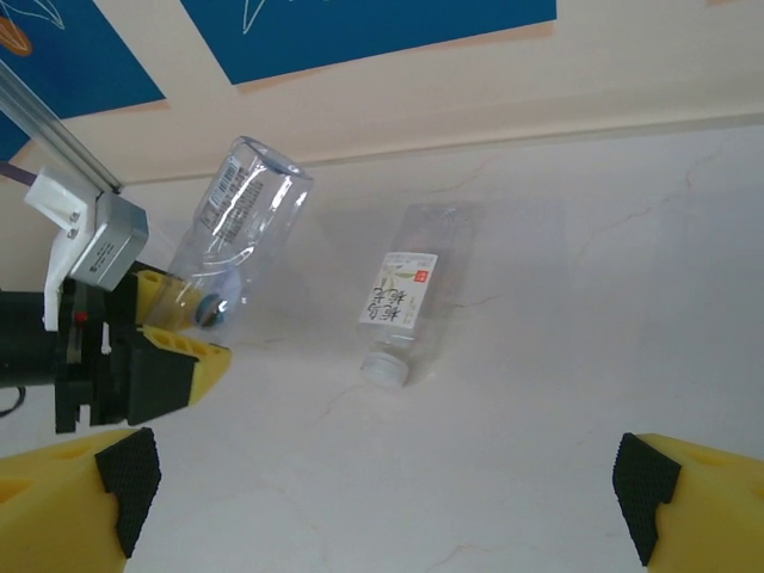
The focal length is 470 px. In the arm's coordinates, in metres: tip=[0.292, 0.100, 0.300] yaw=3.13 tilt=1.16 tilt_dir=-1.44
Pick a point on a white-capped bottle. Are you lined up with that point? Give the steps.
White-capped bottle: pixel (404, 299)
Where the gripper would land, going straight down: below the picture
Gap right in the picture ≈ -0.059 m
Gap up in the picture ≈ 0.222 m
Picture right, in the arm's axes = (cos(yaw), sin(yaw)) = (cos(3.13), sin(3.13)) = (-1.000, 0.012)
Picture up, in the arm's axes = (-sin(yaw), cos(yaw)) = (-0.012, -1.000)
Move = gap right × picture right + gap up × picture up = -0.059 × (-1.000, 0.012) + 0.222 × (-0.012, -1.000) = (0.056, -0.223) m
Goal = tip + move = (0.292, 0.100) + (0.056, -0.223) = (0.348, -0.123) m
Length of the move = √(0.056² + (-0.223)²) = 0.230 m
Lined up (within 0.02 m)? 0.230 ≥ 0.02, so no
